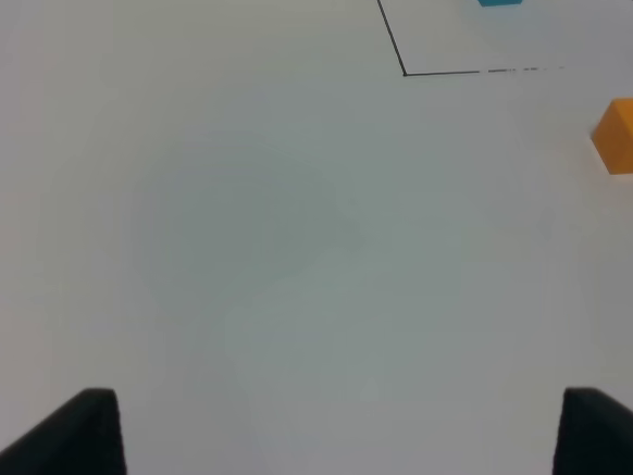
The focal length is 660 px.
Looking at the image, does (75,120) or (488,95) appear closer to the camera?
(75,120)

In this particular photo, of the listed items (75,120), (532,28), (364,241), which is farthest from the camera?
(532,28)

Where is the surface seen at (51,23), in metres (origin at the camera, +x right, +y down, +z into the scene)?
(-0.203, -0.164, 0.517)

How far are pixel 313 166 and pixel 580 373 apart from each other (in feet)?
0.688

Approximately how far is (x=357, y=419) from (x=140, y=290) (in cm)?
14.1

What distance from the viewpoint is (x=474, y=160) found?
0.463m

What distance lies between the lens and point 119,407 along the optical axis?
0.333 m

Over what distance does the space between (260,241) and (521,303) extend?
16.2 centimetres

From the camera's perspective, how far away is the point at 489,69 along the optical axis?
1.720 ft

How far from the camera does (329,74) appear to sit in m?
0.507

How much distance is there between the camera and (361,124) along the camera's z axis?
18.76 inches

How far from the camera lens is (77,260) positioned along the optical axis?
0.386 meters

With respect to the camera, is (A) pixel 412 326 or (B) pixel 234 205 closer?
(A) pixel 412 326

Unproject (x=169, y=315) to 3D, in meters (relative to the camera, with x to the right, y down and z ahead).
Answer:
(-0.082, 0.044, 0.369)

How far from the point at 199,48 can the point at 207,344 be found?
25.6 cm

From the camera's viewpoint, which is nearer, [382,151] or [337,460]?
[337,460]

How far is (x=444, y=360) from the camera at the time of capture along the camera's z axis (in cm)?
36.6

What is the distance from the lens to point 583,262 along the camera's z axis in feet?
1.366

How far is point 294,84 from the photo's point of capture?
49.7cm

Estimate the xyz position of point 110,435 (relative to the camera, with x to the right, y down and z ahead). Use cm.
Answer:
(-3.7, 3.5, 11.8)

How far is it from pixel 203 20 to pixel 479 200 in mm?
265

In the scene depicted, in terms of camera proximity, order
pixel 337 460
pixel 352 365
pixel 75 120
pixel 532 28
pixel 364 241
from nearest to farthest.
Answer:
pixel 337 460 → pixel 352 365 → pixel 364 241 → pixel 75 120 → pixel 532 28

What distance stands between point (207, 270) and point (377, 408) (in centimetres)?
12.8
